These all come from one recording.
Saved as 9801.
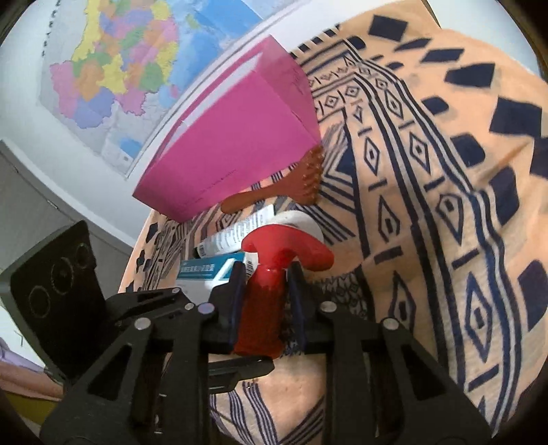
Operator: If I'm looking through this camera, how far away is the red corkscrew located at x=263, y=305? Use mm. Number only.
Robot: 107
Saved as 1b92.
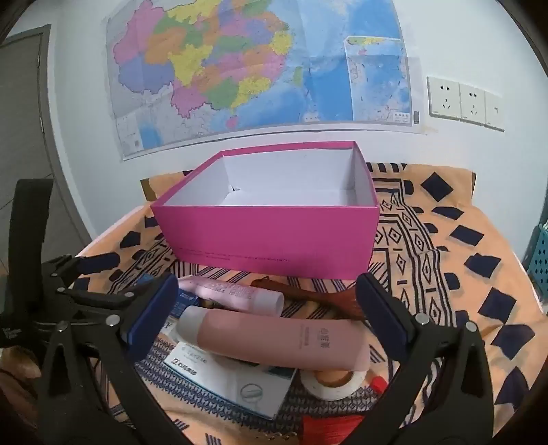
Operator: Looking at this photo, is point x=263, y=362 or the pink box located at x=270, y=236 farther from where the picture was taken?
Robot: pink box located at x=270, y=236
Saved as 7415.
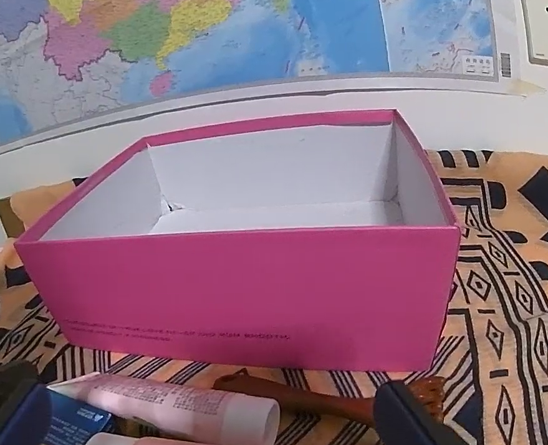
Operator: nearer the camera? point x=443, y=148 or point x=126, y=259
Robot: point x=126, y=259
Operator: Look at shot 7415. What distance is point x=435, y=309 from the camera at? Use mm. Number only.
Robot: 197
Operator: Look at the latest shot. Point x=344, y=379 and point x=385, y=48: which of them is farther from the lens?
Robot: point x=385, y=48
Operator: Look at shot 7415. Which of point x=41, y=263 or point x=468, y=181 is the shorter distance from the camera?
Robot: point x=41, y=263
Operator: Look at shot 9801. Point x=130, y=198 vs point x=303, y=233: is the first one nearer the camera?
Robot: no
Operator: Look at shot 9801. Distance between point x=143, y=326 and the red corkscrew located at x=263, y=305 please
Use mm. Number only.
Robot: 65
